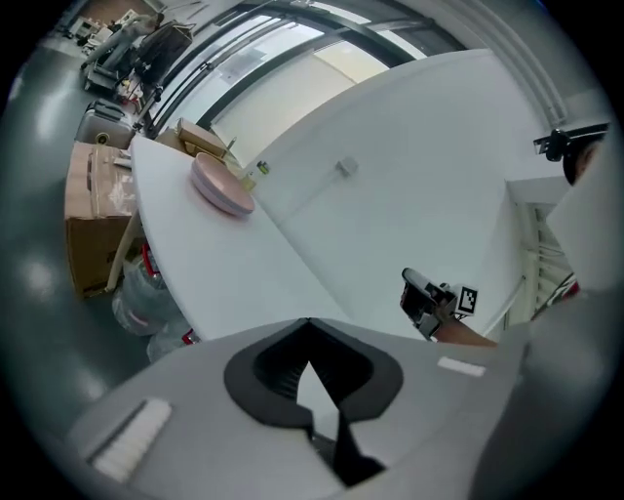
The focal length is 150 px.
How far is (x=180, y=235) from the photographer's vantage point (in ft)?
0.724

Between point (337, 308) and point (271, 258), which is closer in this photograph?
point (271, 258)

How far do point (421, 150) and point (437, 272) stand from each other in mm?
749

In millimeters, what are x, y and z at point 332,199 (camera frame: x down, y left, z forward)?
(-254, -123, 739)

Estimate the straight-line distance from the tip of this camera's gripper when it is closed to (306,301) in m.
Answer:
0.398

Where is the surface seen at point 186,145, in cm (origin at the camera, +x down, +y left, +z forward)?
(-45.4, 53.7, 45.1)

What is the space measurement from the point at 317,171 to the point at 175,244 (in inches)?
27.65

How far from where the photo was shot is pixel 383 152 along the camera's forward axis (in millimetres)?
660

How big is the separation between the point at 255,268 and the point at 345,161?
667 millimetres

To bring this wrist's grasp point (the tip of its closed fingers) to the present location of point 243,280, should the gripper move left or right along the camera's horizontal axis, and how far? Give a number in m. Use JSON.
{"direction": "left", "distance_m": 0.153}

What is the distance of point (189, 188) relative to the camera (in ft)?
1.011

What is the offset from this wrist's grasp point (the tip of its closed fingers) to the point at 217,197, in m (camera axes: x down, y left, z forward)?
(-0.184, 0.243, 0.222)

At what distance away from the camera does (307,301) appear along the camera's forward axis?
1.621 ft

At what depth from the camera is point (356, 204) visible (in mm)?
733

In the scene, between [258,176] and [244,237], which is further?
[258,176]

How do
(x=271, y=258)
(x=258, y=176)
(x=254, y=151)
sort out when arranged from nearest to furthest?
(x=271, y=258) → (x=258, y=176) → (x=254, y=151)

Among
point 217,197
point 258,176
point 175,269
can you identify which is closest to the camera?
point 175,269

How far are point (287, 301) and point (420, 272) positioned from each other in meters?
0.835

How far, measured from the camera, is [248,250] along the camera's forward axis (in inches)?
15.26

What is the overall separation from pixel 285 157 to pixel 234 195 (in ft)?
1.319

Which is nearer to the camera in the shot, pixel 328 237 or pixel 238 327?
pixel 238 327

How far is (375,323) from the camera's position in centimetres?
86.2

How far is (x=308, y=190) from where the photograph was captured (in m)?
0.739

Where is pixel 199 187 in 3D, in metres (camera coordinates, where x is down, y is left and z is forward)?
(-0.157, 0.284, 0.313)

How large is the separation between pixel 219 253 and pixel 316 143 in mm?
726

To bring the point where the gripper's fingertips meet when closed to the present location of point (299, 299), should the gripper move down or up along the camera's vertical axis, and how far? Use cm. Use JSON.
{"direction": "down", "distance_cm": 11.1}

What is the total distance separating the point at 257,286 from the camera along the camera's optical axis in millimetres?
333
